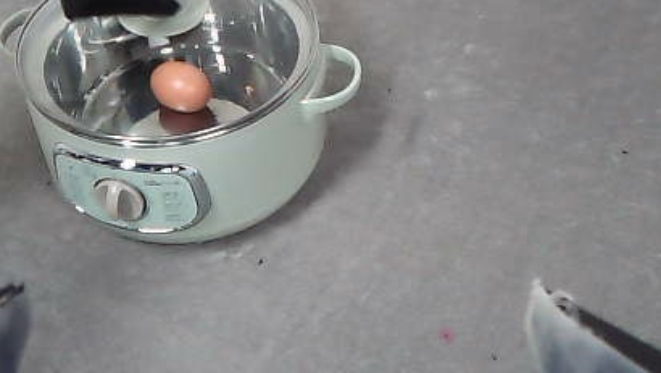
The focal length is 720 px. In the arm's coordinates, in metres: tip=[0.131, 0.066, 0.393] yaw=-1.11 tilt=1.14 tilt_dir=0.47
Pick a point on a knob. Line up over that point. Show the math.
Knob: at (123, 199)
Where the gripper would land: below the image
Error right in the image: about -0.126 m
Error up in the image: about 0.272 m
Image right, in the arm's axes = (cos(yaw), sin(yaw)) = (cos(-1.11), sin(-1.11)) = (0.445, -0.896)
Image up, in the arm's axes = (-sin(yaw), cos(yaw)) = (0.896, 0.445)
Move = error right * image right + error up * image up = -0.126 * (0.445, -0.896) + 0.272 * (0.896, 0.445) = (0.188, 0.234) m
Goal = tip + move = (0.131, 0.066) + (0.188, 0.234) = (0.319, 0.300) m
Length of the move = sqrt(0.188^2 + 0.234^2) = 0.300 m
Already lined up (within 0.02 m)? 0.300 >= 0.02, so no
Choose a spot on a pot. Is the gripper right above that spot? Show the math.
Pot: at (162, 175)
Where the gripper would land: below the image
Error right in the image: about -0.096 m
Error up in the image: about 0.278 m
Image right, in the arm's axes = (cos(yaw), sin(yaw)) = (cos(-1.11), sin(-1.11)) = (0.445, -0.896)
Image up, in the arm's axes = (-sin(yaw), cos(yaw)) = (0.896, 0.445)
Move = error right * image right + error up * image up = -0.096 * (0.445, -0.896) + 0.278 * (0.896, 0.445) = (0.206, 0.210) m
Goal = tip + move = (0.131, 0.066) + (0.206, 0.210) = (0.337, 0.276) m
Length of the move = sqrt(0.206^2 + 0.210^2) = 0.294 m
Lined up (within 0.02 m)? 0.294 >= 0.02, so no
